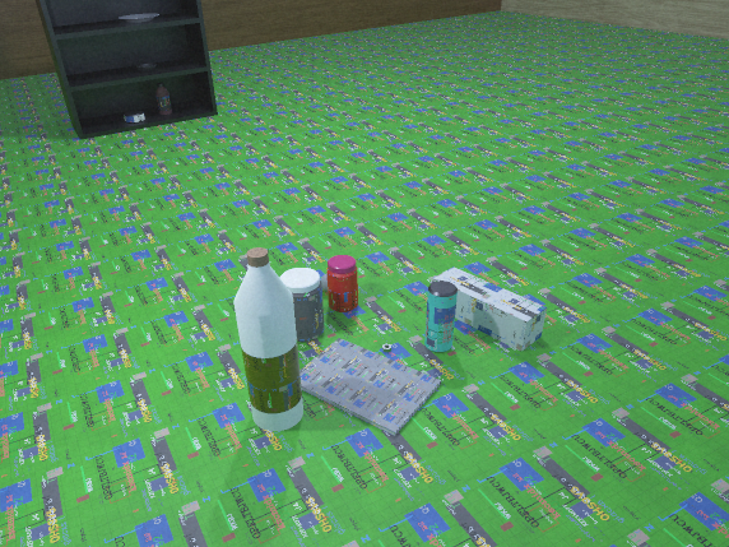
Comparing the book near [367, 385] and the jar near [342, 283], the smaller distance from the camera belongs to the book.
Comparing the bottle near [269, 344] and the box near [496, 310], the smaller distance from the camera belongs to the bottle.
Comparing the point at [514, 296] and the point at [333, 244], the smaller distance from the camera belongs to the point at [514, 296].
